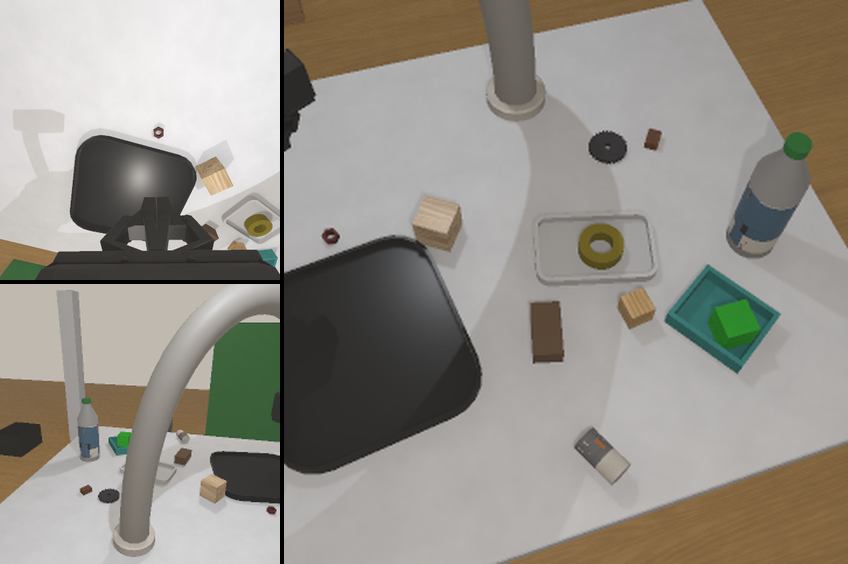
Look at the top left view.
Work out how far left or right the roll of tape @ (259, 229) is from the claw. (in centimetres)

right: 28

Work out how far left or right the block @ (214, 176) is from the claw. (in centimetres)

right: 11

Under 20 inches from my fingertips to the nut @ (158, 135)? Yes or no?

Yes.

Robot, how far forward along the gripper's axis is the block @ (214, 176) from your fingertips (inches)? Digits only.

6

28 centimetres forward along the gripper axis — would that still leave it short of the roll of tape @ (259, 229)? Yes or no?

No.

